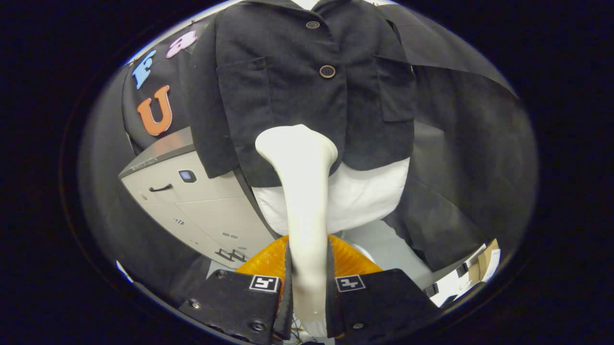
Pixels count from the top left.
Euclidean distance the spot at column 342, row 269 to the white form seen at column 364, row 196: 26.1 cm.
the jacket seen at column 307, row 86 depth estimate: 19.0 cm.
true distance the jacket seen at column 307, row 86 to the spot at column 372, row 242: 124.0 cm.
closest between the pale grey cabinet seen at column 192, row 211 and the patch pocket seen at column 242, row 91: The patch pocket.
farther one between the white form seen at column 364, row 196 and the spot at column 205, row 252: The spot at column 205, row 252.
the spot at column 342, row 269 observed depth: 8.1 cm.
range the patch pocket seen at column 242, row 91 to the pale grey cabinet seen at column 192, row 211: 39.4 cm.
